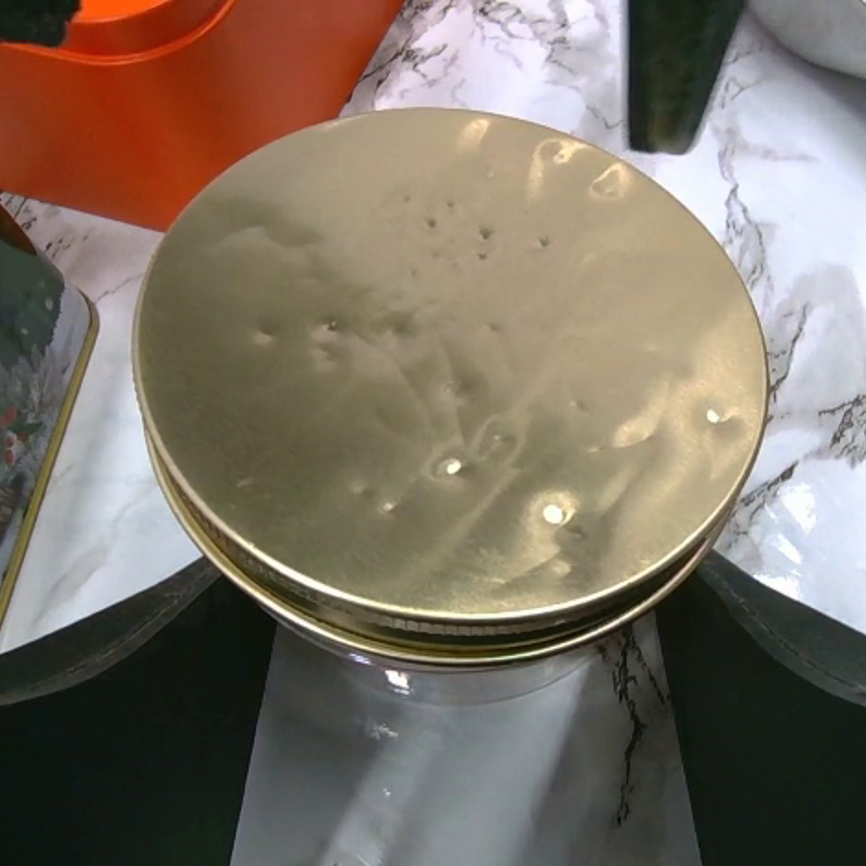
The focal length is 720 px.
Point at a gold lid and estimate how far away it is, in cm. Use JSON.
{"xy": [454, 367], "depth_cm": 9.0}
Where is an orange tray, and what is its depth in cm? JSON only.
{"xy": [115, 124], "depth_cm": 15.8}
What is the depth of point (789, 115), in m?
0.207
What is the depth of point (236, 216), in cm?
9.7
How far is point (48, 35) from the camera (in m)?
0.088
